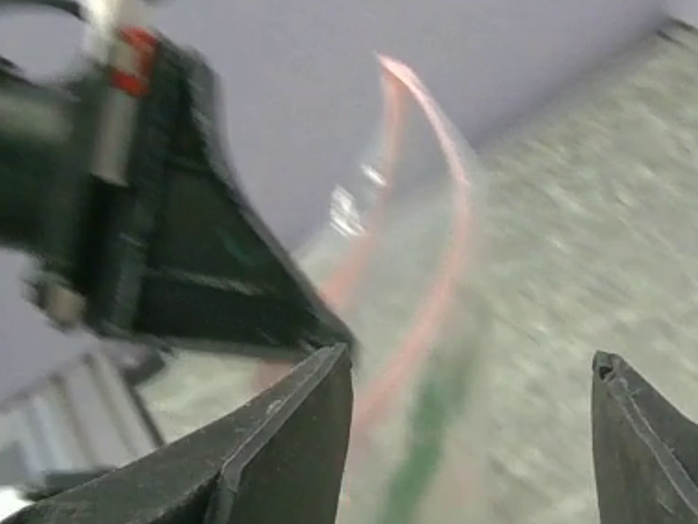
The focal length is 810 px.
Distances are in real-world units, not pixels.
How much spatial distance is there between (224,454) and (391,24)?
2.283 feet

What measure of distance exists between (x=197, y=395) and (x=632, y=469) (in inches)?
24.93

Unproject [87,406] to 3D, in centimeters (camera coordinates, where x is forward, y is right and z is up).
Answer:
(72.9, -21.5, -12.3)

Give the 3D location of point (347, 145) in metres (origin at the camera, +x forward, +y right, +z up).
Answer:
(0.785, 0.002, 0.112)

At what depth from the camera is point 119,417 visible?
2.320ft

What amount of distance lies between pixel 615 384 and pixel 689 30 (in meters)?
0.882

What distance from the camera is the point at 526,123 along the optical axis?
32.55 inches

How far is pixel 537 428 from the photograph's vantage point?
56.3 centimetres

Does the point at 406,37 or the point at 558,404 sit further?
the point at 406,37

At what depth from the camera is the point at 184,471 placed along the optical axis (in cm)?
9.2

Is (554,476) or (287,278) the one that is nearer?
(287,278)

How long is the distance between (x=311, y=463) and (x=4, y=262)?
634mm

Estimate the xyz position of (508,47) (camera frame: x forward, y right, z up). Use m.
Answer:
(0.820, 0.166, 0.223)

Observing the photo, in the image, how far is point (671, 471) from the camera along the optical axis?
83mm

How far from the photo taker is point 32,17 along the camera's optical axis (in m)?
0.615

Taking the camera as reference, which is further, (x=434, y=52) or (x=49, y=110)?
(x=434, y=52)

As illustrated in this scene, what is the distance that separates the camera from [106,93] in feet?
0.880

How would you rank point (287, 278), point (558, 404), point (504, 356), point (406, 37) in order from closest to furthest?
point (287, 278), point (558, 404), point (504, 356), point (406, 37)

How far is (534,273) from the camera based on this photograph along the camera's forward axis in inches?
26.40

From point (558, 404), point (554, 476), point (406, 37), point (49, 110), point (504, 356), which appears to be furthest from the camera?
point (406, 37)

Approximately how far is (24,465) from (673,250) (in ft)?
1.830

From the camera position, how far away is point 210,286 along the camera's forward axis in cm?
29.3

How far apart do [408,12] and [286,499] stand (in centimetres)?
69.5
